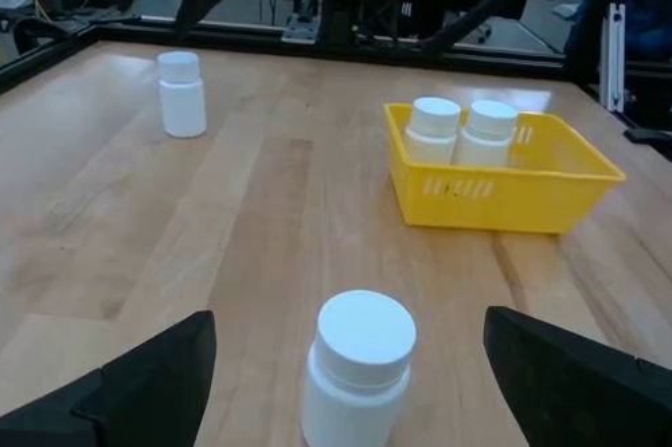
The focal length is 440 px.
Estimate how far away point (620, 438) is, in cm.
6.6
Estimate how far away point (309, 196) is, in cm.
34.1
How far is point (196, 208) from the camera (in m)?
0.321
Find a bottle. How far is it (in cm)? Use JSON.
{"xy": [359, 369], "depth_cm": 14.7}
